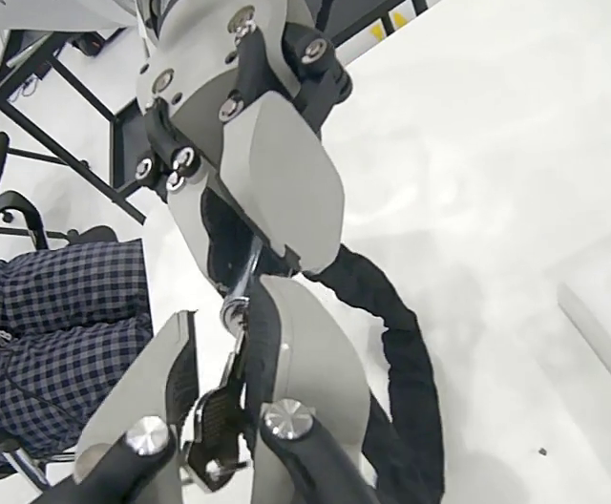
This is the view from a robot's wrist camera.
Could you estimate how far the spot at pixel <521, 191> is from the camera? 40.1 centimeters
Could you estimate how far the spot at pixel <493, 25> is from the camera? 51.2 centimeters
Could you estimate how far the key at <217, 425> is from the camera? 11.8 centimeters
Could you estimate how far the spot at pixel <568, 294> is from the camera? 34.1 centimeters
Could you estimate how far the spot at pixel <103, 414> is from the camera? 8.2 centimeters
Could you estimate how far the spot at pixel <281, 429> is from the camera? 8.0 centimeters
